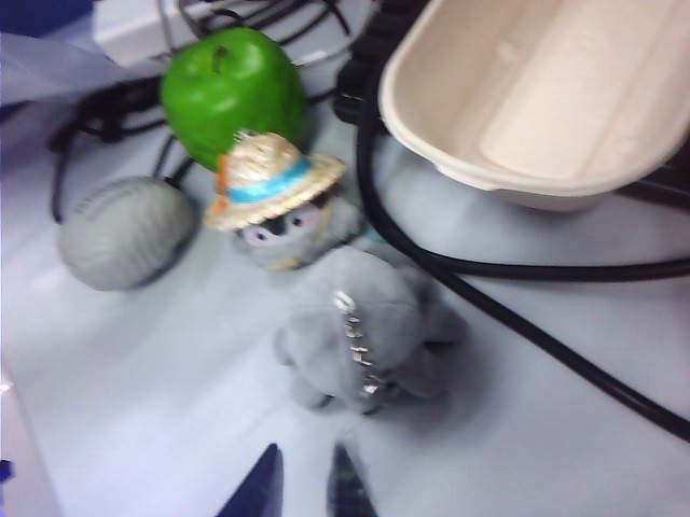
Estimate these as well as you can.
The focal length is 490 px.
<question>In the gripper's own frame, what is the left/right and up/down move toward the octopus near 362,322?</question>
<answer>1.2 cm right, then 3.8 cm down</answer>
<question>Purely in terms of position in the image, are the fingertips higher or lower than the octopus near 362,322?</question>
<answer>lower</answer>
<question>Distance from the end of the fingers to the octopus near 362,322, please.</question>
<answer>9.4 cm</answer>
